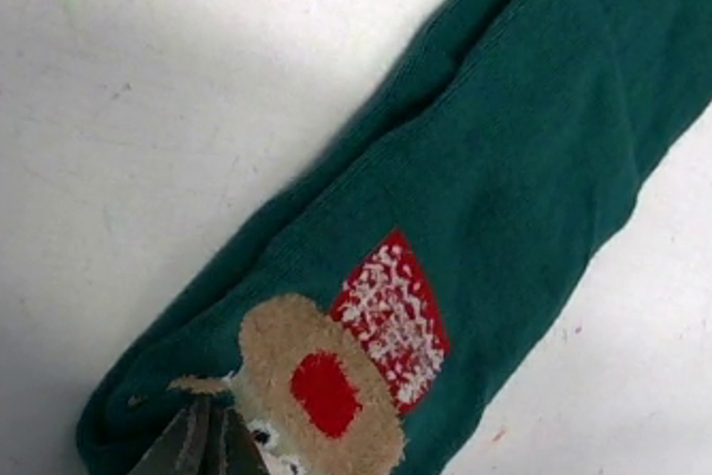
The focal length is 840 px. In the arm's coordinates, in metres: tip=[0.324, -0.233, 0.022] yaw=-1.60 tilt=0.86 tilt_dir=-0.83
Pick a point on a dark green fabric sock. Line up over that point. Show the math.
Dark green fabric sock: at (544, 150)
Spot straight below the gripper: (164, 398)
Error right in the picture ~ 0.096 m
Error up in the picture ~ 0.042 m
Picture right, in the arm's axes = (cos(yaw), sin(yaw)) = (cos(-1.60), sin(-1.60)) = (-0.029, -1.000)
Picture up, in the arm's axes = (-sin(yaw), cos(yaw)) = (1.000, -0.029)
Move = error right * picture right + error up * picture up = 0.096 * (-0.029, -1.000) + 0.042 * (1.000, -0.029) = (0.039, -0.097) m
Target = tip + move = (0.324, -0.233) + (0.039, -0.097) = (0.363, -0.330) m
Distance to move = sqrt(0.039**2 + (-0.097)**2) = 0.105 m
Lined up to begin with (within 0.02 m)? 0.105 >= 0.02, so no
